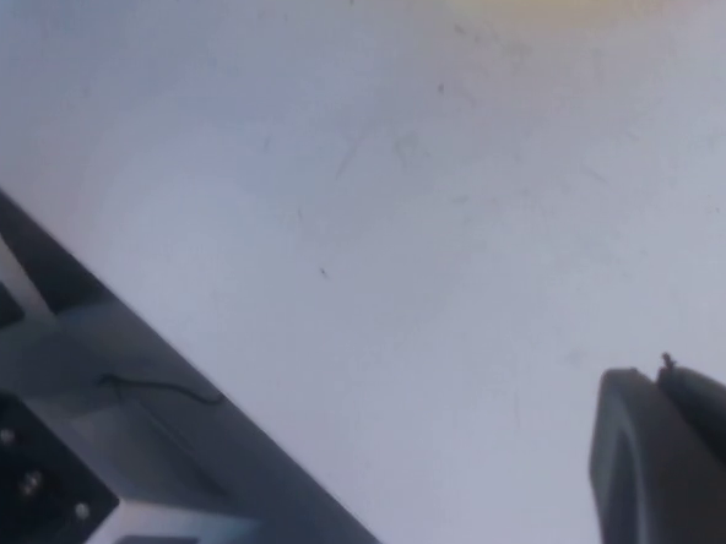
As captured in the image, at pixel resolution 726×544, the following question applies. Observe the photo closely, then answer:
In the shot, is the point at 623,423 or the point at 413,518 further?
the point at 413,518

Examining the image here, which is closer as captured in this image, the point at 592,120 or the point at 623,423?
the point at 623,423

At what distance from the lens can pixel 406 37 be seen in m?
0.314

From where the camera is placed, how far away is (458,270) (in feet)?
1.002

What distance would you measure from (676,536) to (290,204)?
0.892 ft

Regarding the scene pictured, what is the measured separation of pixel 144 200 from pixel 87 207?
0.097 feet

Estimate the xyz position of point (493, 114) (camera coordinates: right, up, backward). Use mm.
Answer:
(53, 64, -304)

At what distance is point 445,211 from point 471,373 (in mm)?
68

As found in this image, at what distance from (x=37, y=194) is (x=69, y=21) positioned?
0.274 ft

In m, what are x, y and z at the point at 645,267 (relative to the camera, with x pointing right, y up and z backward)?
(0.109, 0.002, -0.287)

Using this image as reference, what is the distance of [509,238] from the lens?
30.1 cm

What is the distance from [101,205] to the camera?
13.75 inches

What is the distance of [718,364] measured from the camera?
0.280 m

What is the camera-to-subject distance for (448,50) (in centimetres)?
31.0

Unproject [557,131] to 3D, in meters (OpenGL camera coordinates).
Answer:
(0.077, 0.056, -0.297)

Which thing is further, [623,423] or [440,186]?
[440,186]

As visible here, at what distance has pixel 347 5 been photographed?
1.055ft

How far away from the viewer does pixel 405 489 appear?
0.309 m

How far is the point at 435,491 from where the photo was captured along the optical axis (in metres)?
0.305

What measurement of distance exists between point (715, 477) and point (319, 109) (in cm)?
26.7

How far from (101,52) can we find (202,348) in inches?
5.82
